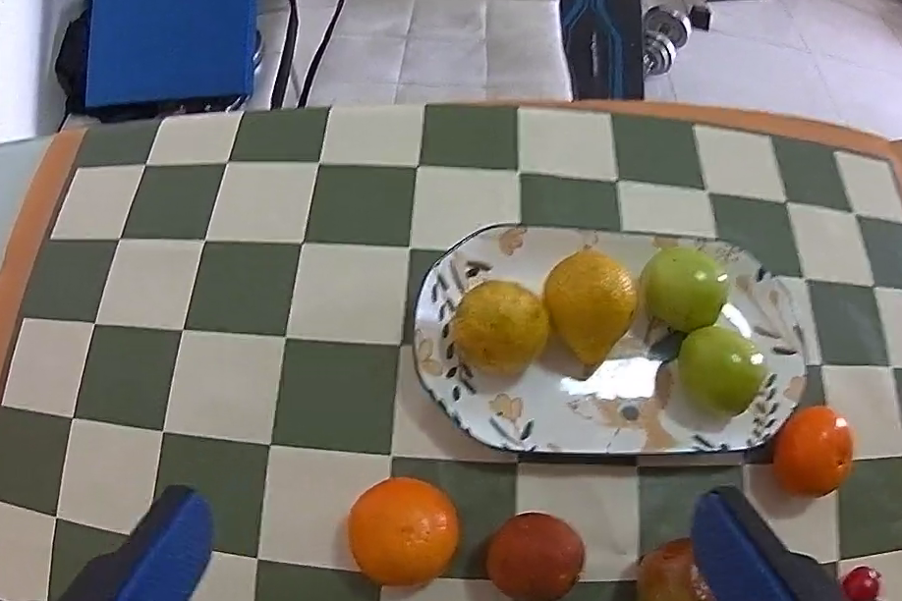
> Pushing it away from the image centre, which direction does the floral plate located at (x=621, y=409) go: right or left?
right
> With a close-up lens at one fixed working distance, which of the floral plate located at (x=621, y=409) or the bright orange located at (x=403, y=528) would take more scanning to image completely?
the floral plate
